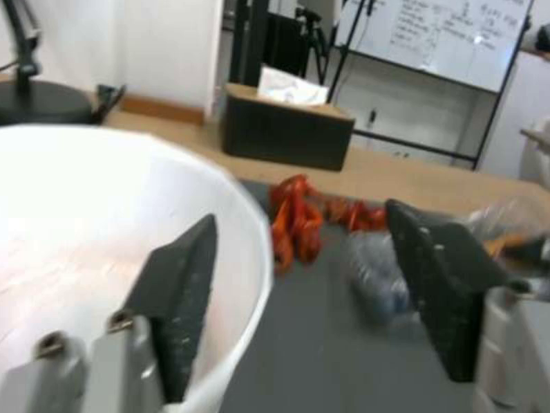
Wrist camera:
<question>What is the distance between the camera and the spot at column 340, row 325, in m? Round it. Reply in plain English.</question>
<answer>The distance from the camera to the spot at column 340, row 325 is 0.32 metres.</answer>
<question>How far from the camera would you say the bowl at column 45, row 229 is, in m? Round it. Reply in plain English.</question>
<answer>The bowl at column 45, row 229 appears at a camera distance of 0.26 metres.</answer>
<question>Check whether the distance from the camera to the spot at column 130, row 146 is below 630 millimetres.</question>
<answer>Yes</answer>
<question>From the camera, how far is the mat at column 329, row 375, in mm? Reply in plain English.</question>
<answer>The camera sees the mat at column 329, row 375 at a depth of 274 millimetres.</answer>
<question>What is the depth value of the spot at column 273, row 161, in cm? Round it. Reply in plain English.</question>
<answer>In this image, the depth of the spot at column 273, row 161 is roughly 58 centimetres.</answer>
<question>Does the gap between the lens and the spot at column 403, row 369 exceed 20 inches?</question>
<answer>No</answer>
